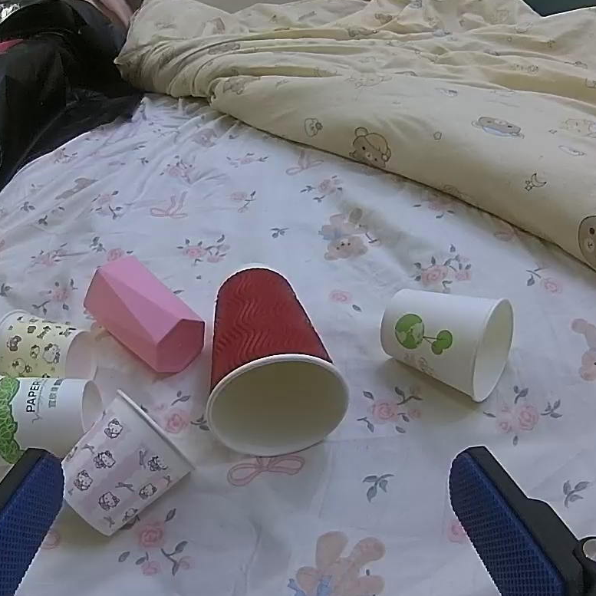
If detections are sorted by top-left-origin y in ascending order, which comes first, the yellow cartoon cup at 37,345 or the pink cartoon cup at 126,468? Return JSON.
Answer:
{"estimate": "the yellow cartoon cup"}
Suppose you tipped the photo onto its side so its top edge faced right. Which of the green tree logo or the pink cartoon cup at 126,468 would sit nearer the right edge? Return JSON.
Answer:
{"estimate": "the green tree logo"}
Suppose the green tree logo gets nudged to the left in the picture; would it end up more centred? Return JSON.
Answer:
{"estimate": "yes"}
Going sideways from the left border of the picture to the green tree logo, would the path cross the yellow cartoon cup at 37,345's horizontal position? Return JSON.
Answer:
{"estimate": "yes"}
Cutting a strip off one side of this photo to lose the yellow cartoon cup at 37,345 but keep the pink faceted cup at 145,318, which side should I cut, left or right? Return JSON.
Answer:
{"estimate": "left"}
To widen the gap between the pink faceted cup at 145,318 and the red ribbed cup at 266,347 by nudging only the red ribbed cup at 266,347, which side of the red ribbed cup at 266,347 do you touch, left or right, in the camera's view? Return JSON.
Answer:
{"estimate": "left"}
